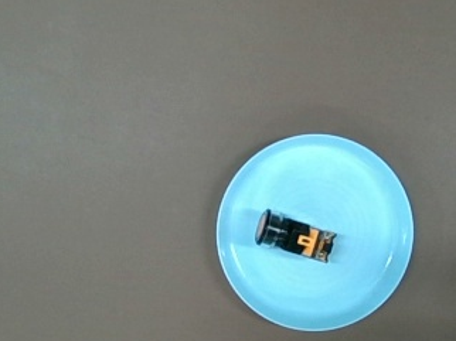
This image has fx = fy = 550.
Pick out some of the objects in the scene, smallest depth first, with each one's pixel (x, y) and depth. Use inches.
black and orange battery: [278, 229], 19.5 in
blue plate: [339, 184], 20.8 in

